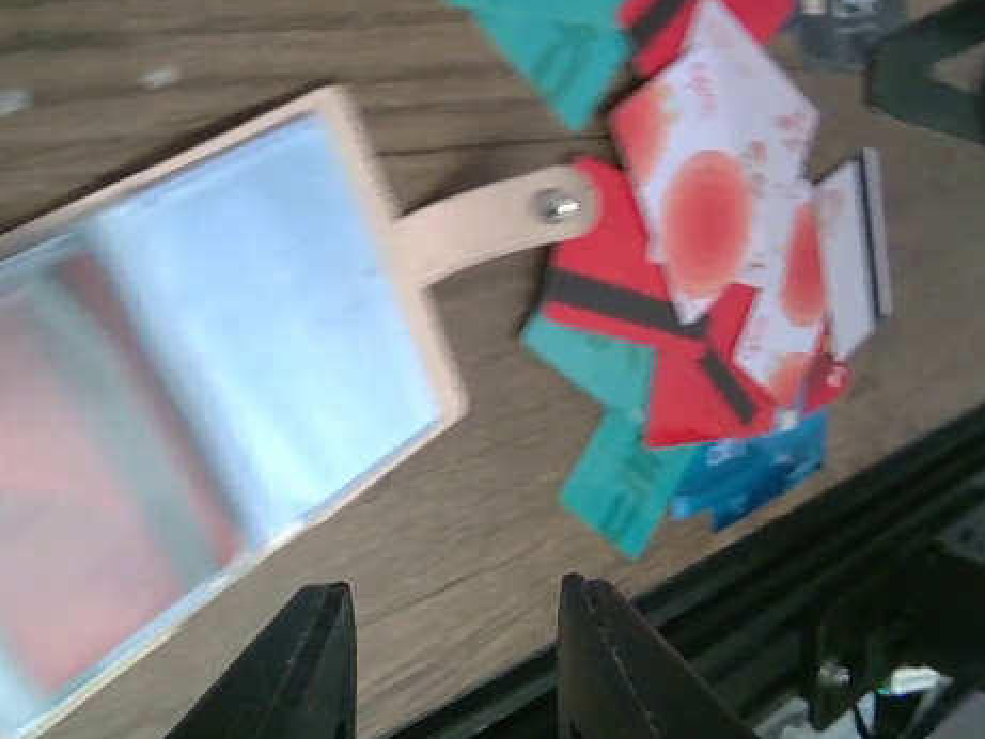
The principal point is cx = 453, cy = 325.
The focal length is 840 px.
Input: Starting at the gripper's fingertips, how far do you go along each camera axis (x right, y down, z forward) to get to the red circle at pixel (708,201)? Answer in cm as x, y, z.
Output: (9.3, -8.0, 21.0)
